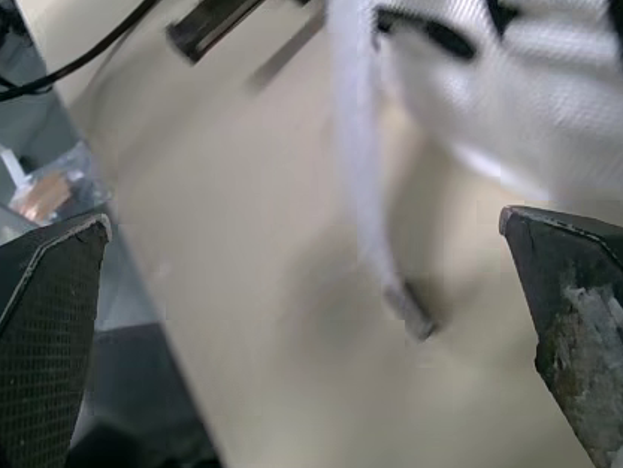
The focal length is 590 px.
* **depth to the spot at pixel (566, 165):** 11.1 cm.
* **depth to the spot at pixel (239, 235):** 19.1 cm.
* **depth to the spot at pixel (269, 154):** 20.2 cm.
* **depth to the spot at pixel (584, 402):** 8.3 cm.
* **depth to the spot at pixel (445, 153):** 16.4 cm.
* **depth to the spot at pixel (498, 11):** 9.7 cm.
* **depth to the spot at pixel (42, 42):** 36.0 cm.
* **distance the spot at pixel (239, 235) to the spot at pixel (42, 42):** 26.1 cm.
